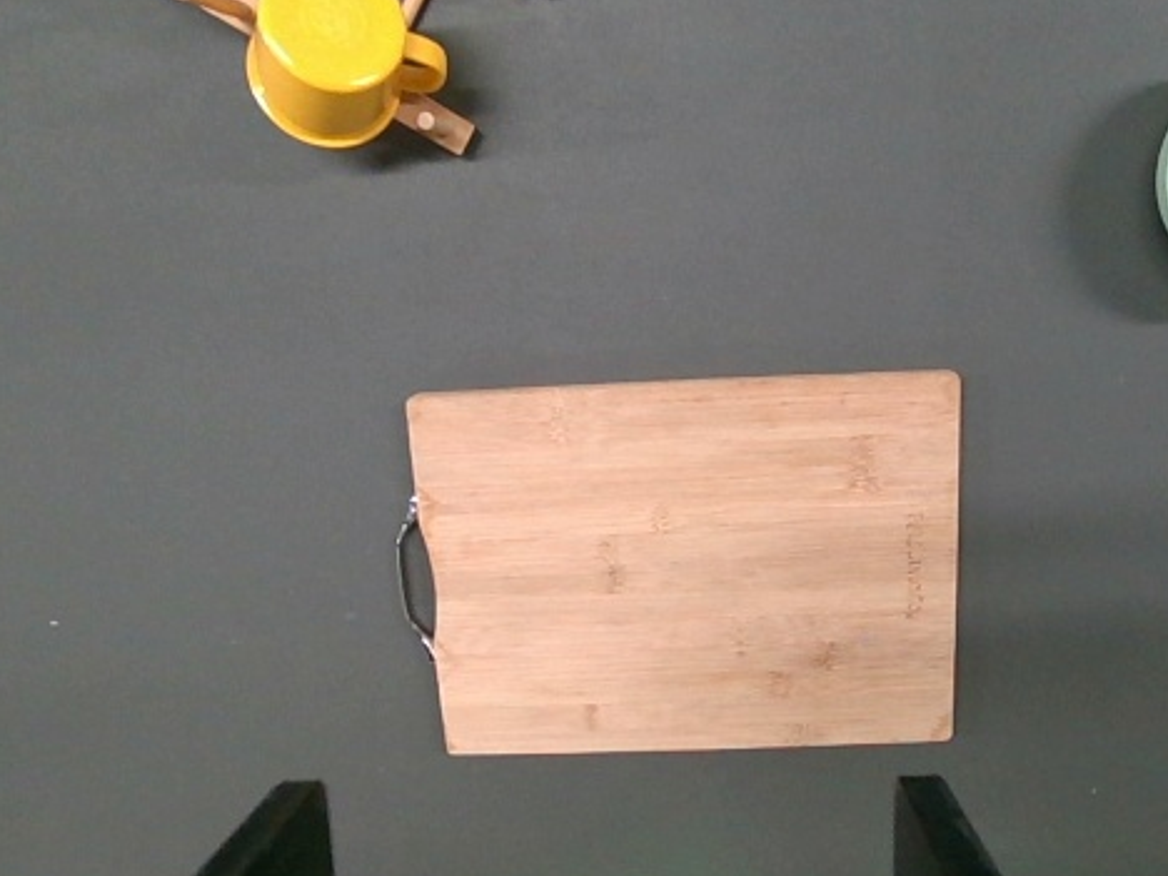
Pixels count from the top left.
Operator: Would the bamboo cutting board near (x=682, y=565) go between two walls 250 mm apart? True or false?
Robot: False
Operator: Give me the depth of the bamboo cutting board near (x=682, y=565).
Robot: Around 23.7 in
